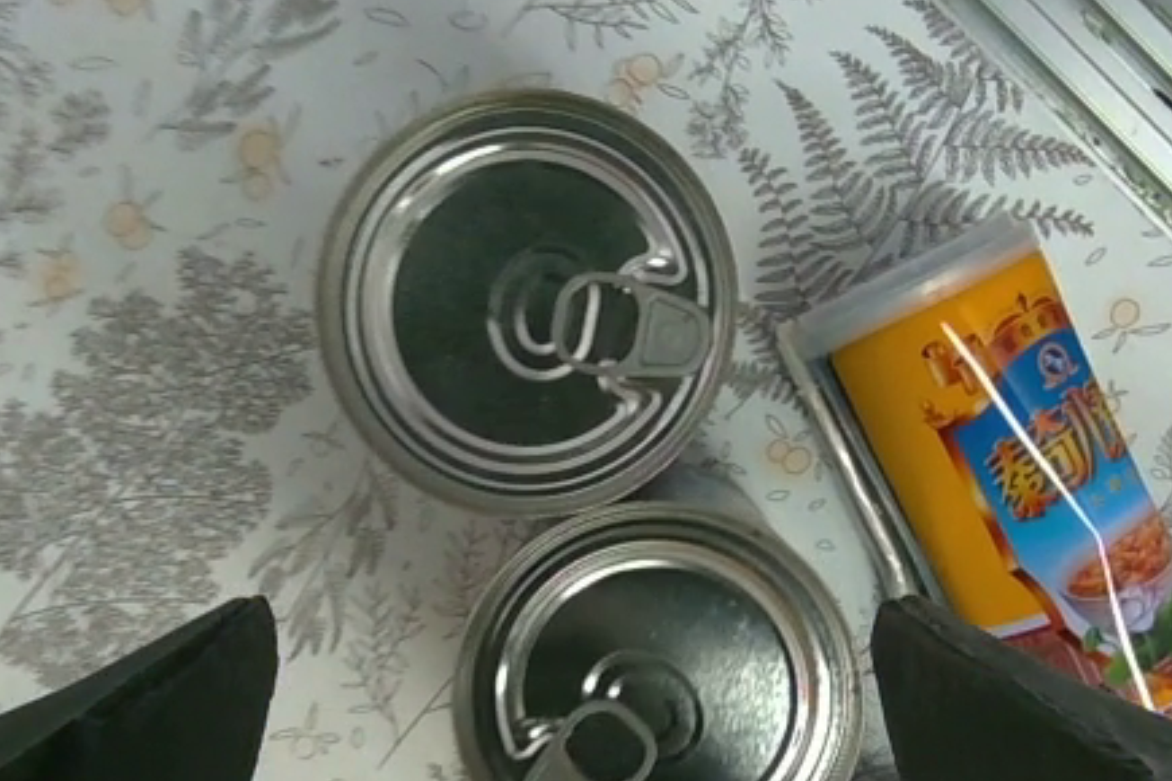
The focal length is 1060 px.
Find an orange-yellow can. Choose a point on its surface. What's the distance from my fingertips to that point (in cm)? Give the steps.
Where the fingertips would meet: at (575, 618), depth: about 14.9 cm
Orange-yellow can: at (957, 359), depth: about 25.3 cm
Ahead = object depth - fingertip depth = 25.3 - 14.9 = 10.4 cm
Right of the fingertips: about 9.1 cm
Down from the fingertips: about -4.9 cm
Distance = sqrt(ahead^2 + right^2 + down^2) = sqrt(10.4^2 + 9.1^2 + (-4.9)^2) = 14.7 cm
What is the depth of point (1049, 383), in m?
0.25
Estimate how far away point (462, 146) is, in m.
0.21
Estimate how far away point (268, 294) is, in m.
0.32
